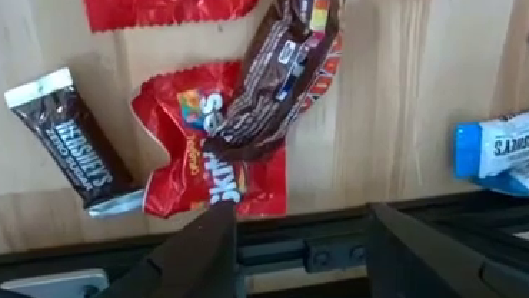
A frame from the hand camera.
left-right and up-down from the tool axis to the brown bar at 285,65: 0.0 centimeters to the left / 2.0 centimeters up
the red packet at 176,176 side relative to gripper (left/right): left
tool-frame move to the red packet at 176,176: 4.9 centimeters to the left / 3.3 centimeters down / 9.7 centimeters forward
